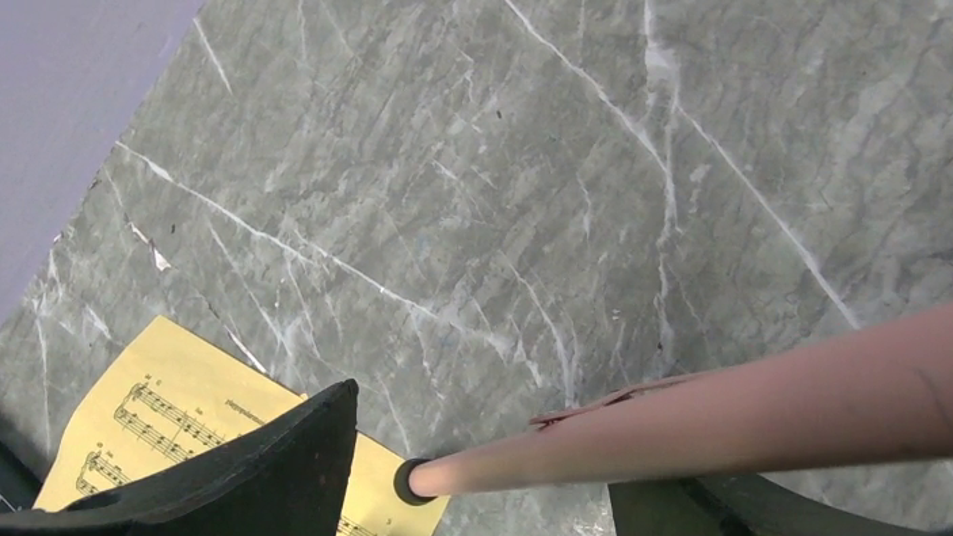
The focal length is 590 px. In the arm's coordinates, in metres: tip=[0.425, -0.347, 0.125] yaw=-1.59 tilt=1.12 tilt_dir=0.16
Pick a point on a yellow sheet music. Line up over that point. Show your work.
Yellow sheet music: pixel (179, 399)
Spot straight below the gripper: (571, 417)
Gap right in the picture ~ -0.214 m
Gap up in the picture ~ 0.011 m
Picture right, in the arm's axes = (cos(yaw), sin(yaw)) = (cos(-1.59), sin(-1.59)) = (-0.019, -1.000)
Picture up, in the arm's axes = (-sin(yaw), cos(yaw)) = (1.000, -0.019)
Move = gap right * picture right + gap up * picture up = -0.214 * (-0.019, -1.000) + 0.011 * (1.000, -0.019) = (0.015, 0.214) m
New position = tip + move = (0.425, -0.347) + (0.015, 0.214) = (0.440, -0.133) m
Length of the move = sqrt(0.015**2 + 0.214**2) = 0.215 m
Lined up before the move (within 0.02 m)? 0.215 >= 0.02, so no
